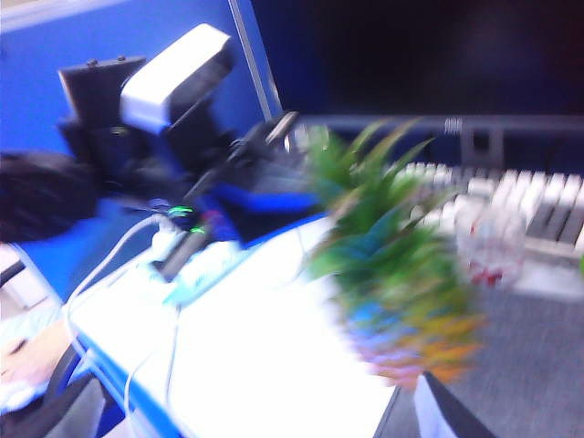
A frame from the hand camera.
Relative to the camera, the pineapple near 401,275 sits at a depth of 0.240 metres.
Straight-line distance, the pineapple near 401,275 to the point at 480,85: 0.372 metres.
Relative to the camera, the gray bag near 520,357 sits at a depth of 0.414 metres.
